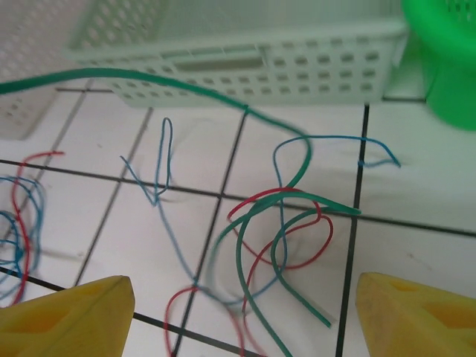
The TCP must translate sideways to align with the green basket at (x=443, y=24), by 8.9 centimetres to the right.
The camera sees the white basket at (x=256, y=51) at a depth of 18.6 centimetres.
Aiming the tool tip at the white basket at (x=256, y=51) without moving forward requires 1.0 centimetres to the right and 6.3 centimetres up.
The gripper's remaining advance to be level with the green basket at (x=443, y=24) is 7.9 centimetres.
The gripper's vertical error to the green basket at (x=443, y=24), expressed in its own frame, is 7.7 centimetres up.
